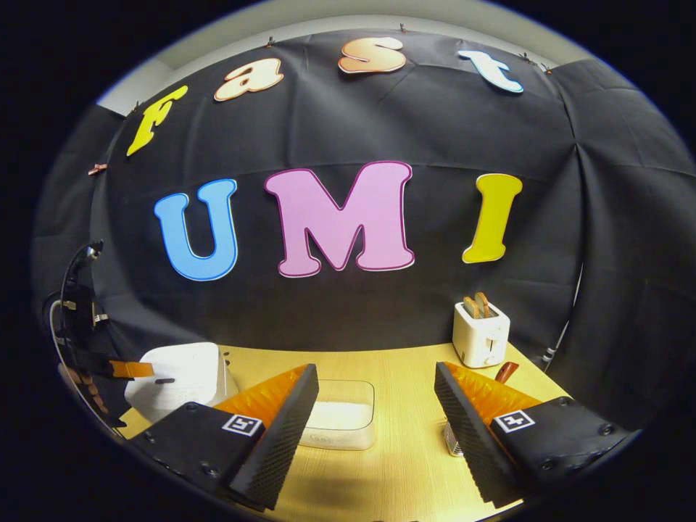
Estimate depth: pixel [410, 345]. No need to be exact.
About 71 centimeters.

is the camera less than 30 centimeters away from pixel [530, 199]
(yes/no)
No.

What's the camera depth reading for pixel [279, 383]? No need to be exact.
About 11 centimeters.

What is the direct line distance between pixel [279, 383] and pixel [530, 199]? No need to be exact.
About 77 centimeters.

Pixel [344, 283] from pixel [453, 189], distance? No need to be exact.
About 40 centimeters.

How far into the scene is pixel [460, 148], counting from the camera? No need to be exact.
About 49 centimeters.

